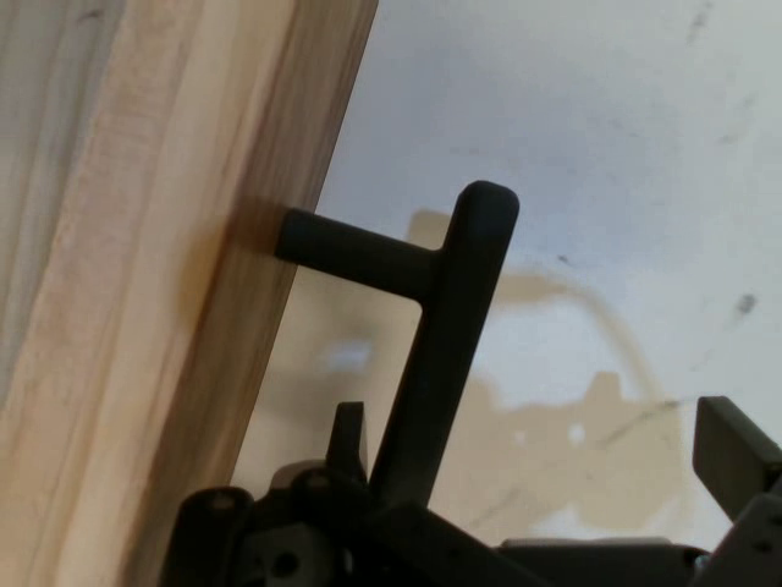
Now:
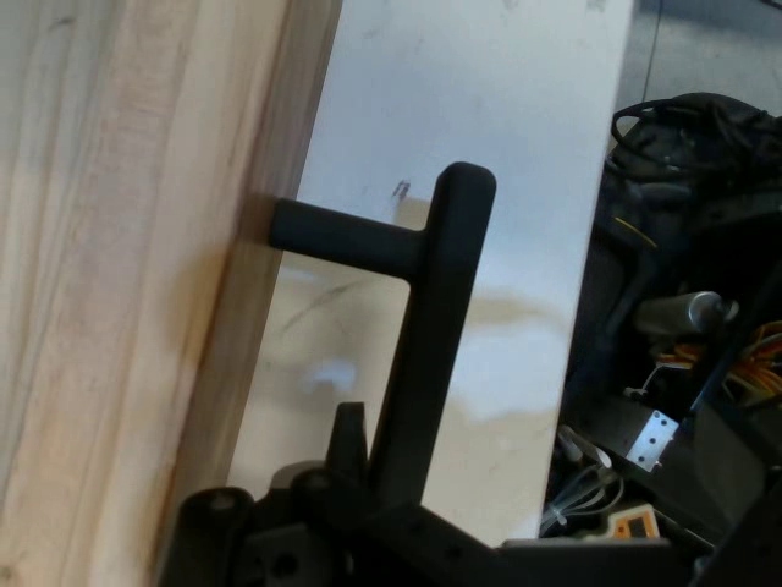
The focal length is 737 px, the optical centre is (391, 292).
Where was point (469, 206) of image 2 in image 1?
moved
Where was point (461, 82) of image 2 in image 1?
out of view
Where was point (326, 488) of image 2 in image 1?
on the gripper
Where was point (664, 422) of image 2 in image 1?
out of view
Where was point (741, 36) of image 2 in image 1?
out of view
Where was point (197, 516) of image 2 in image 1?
on the gripper
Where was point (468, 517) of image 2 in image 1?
out of view
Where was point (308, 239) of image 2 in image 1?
moved
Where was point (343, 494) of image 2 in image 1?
on the gripper
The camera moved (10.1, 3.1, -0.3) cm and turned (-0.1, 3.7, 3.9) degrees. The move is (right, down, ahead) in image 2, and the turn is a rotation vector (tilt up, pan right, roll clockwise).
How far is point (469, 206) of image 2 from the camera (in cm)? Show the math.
Match in image 1: it moved, so can't triangulate
Depth ≈ 18.0 cm
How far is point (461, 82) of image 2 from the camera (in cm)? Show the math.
Match in image 1: out of view, so can't triangulate
Depth ≈ 26.6 cm
